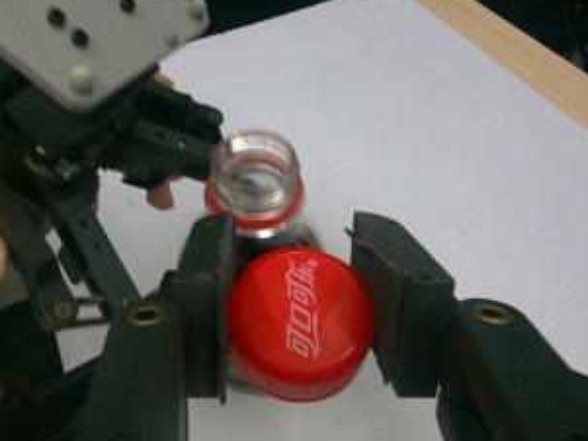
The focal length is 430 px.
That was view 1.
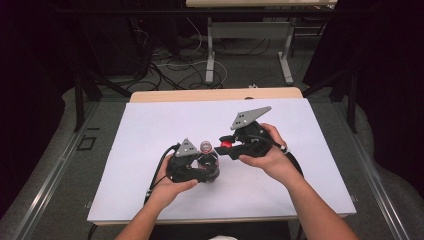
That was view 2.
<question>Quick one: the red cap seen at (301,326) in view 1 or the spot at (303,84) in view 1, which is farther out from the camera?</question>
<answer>spot at (303,84) in view 1</answer>
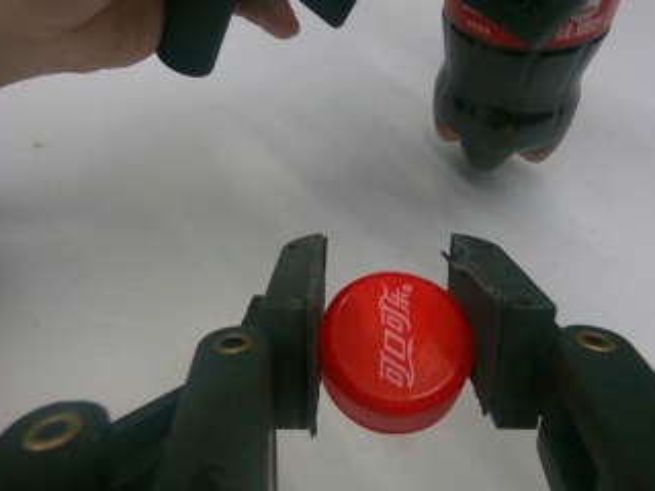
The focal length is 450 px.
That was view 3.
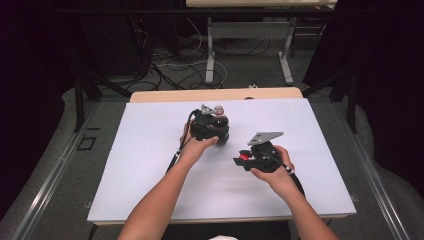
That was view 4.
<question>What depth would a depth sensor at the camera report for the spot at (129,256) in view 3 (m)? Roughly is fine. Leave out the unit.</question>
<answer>0.24</answer>
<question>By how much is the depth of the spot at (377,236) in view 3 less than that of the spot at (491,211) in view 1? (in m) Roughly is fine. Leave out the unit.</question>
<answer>0.14</answer>
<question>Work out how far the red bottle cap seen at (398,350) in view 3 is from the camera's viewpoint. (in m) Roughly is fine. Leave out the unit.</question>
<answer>0.08</answer>
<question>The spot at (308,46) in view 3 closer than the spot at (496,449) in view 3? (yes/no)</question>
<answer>No.</answer>
